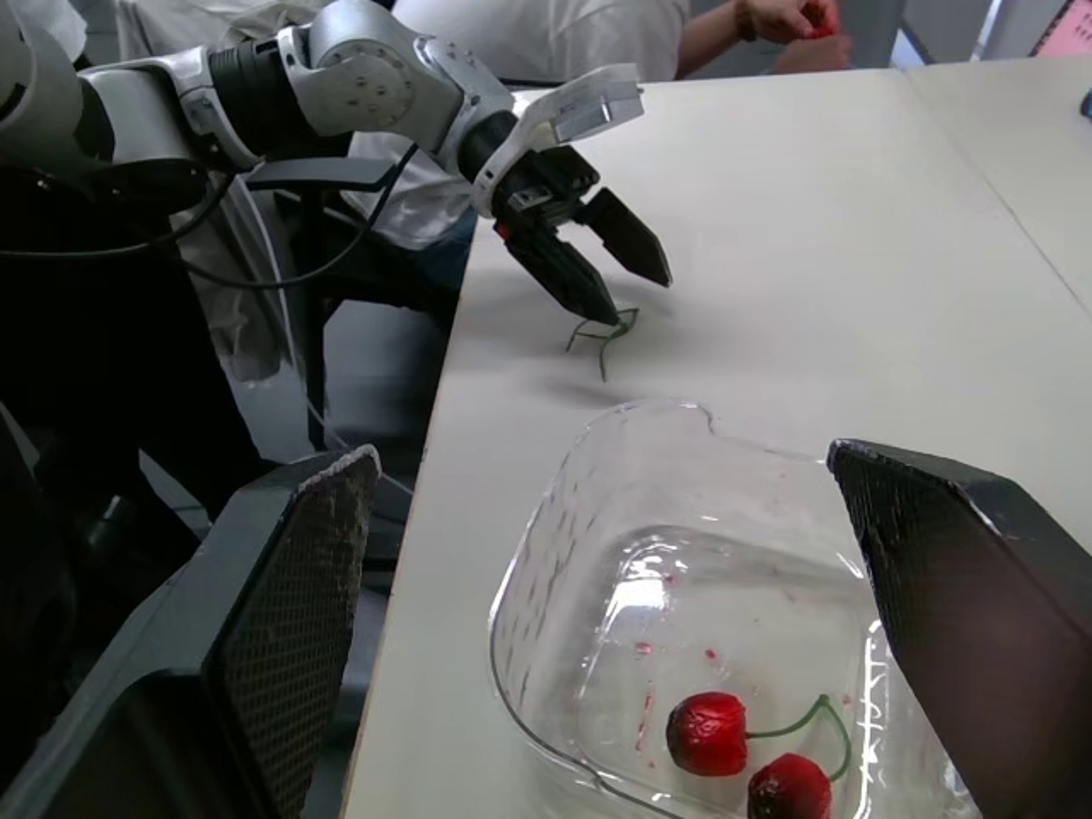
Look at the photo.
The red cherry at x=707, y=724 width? approx. 0.028m
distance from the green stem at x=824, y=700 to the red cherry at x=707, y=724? approx. 0.058m
